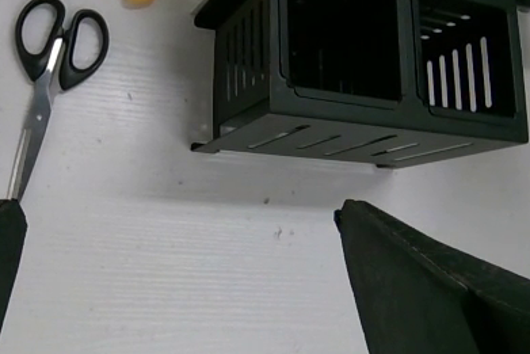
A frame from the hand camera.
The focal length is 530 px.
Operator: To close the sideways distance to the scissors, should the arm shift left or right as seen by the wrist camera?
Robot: left
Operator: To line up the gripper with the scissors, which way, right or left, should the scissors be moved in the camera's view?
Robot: right
